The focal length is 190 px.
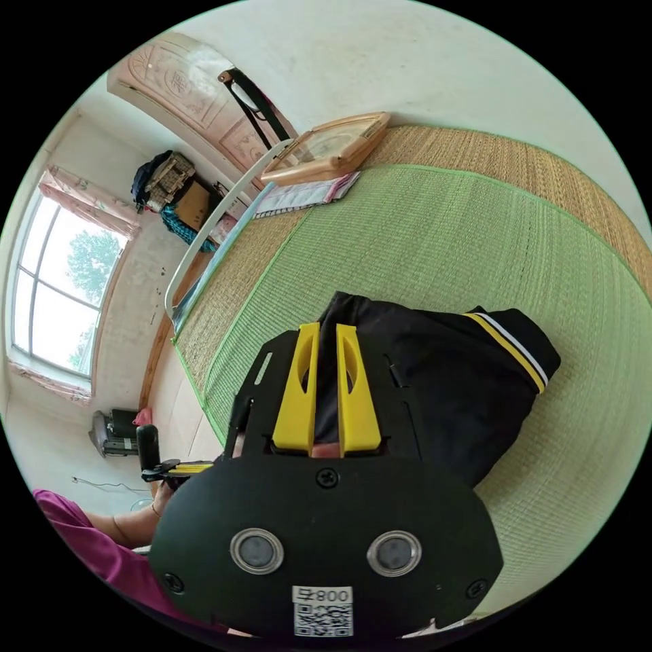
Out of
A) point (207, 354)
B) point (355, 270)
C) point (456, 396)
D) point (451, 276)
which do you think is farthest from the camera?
point (207, 354)

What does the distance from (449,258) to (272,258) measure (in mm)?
384

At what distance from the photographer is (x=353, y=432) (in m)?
0.062

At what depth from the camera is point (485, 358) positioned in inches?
6.62

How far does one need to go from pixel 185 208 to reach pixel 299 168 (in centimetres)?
178.3

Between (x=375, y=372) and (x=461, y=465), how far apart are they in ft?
0.646

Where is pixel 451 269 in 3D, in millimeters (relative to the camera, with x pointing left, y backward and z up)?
(-179, -236, 89)

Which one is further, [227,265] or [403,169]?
[227,265]

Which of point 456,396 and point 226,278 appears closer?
point 456,396

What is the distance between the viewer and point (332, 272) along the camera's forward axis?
336 millimetres

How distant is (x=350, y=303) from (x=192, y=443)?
2026mm

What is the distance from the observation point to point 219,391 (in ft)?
1.257

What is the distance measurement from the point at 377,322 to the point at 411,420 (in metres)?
0.181

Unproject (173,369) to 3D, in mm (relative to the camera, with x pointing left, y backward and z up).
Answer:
(1902, -1830, -483)

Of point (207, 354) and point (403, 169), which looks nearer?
point (403, 169)

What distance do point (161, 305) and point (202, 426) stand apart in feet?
6.052

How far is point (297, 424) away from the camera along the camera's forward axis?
0.210 ft

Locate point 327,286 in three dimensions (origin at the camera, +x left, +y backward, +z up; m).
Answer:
(0.004, -0.331, 0.076)

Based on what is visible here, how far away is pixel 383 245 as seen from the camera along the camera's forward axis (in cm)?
30.1

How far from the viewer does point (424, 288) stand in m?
0.250

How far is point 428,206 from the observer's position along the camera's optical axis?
0.276m

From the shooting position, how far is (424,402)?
19.2 centimetres

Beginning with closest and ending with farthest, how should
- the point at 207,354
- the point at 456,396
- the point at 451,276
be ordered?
the point at 456,396 < the point at 451,276 < the point at 207,354
